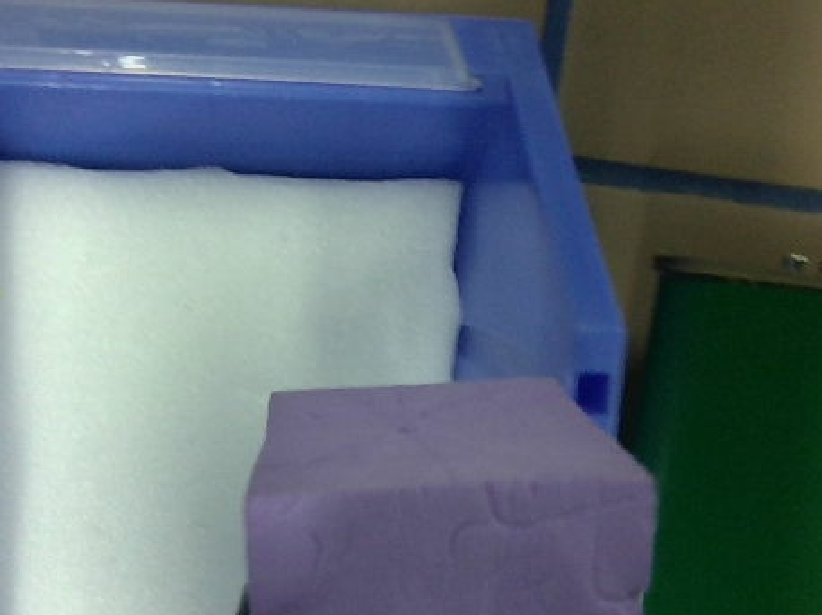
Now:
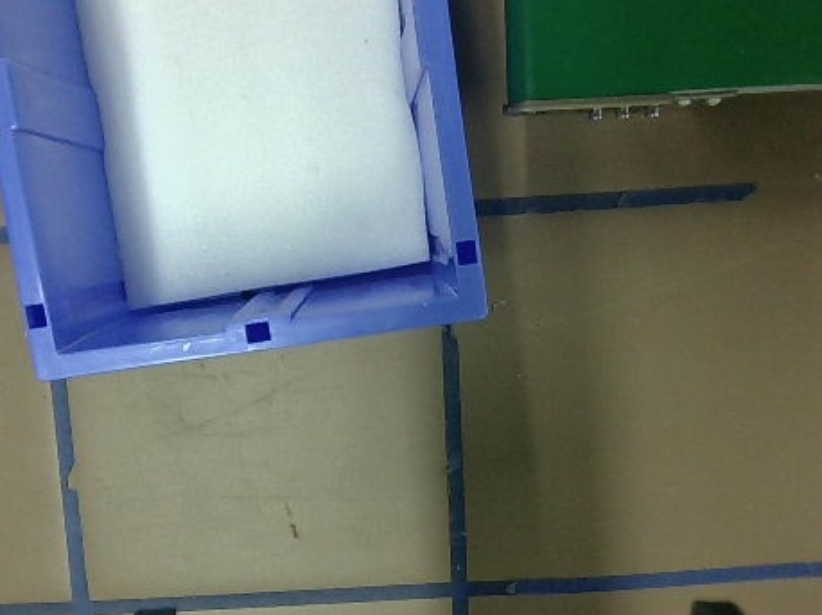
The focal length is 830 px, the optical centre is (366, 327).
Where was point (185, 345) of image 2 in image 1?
out of view
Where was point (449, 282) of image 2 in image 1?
out of view
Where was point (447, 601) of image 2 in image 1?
out of view
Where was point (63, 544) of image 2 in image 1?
out of view
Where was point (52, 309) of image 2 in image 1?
out of view
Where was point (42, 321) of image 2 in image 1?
out of view
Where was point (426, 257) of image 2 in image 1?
out of view
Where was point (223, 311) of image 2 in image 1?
out of view
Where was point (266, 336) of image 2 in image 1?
out of view
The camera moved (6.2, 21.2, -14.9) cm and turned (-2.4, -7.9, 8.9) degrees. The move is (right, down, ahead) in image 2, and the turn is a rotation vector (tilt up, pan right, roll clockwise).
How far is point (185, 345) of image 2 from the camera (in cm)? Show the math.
In image 1: out of view, so can't triangulate
Depth by eye ≈ 36.0 cm
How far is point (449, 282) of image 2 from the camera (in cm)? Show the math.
In image 1: out of view, so can't triangulate
Depth by eye ≈ 38.1 cm
